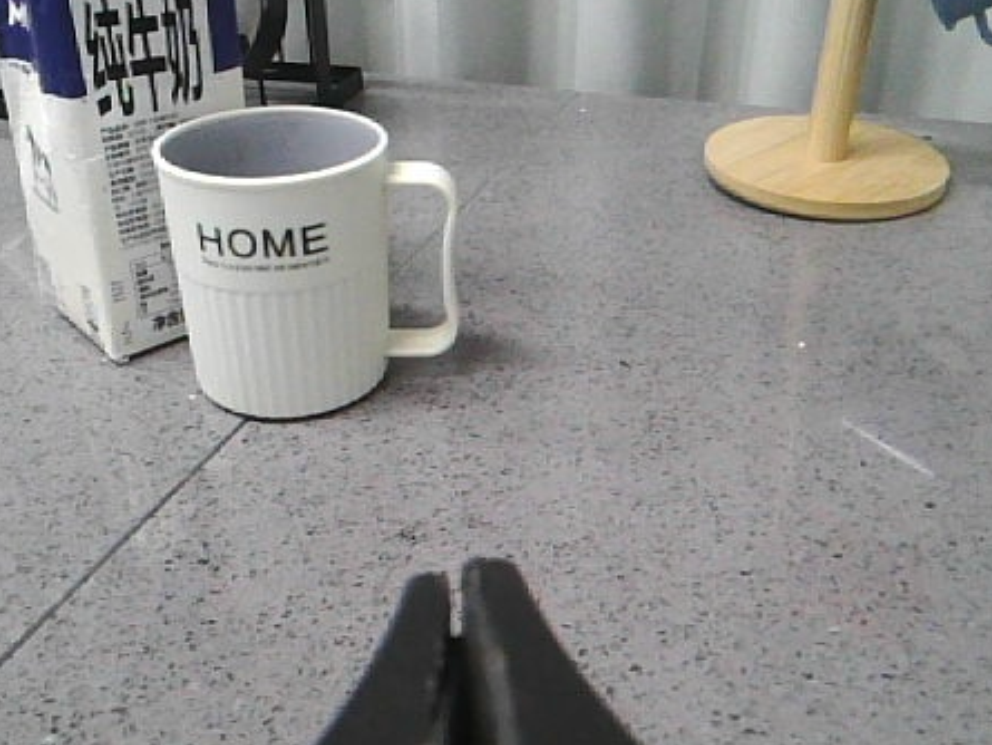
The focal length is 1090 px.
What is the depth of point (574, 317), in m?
0.476
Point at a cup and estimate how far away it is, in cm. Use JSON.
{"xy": [275, 190], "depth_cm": 35.6}
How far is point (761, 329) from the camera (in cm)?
46.2
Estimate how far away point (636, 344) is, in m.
0.453
